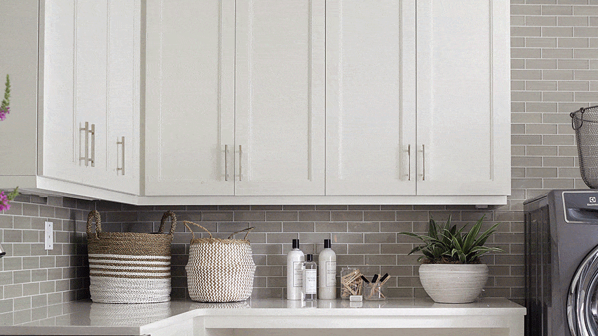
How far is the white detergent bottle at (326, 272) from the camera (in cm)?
299.0
